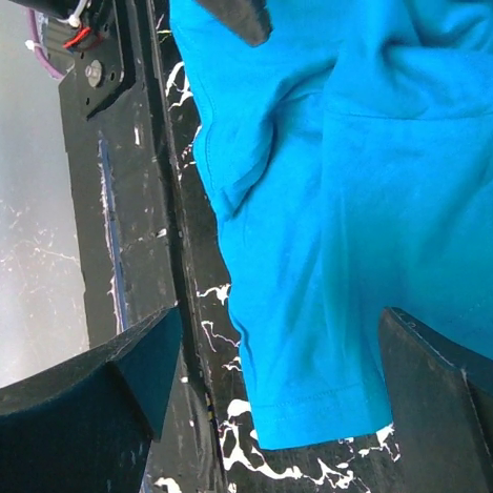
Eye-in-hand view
Along the approach vector, what's the offset from the TCP to the cloth at pixel 461,152 (m)? Format: JSON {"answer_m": 0.038}
The cloth at pixel 461,152, relative to the gripper: left side or right side? Format: JSON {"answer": "right"}
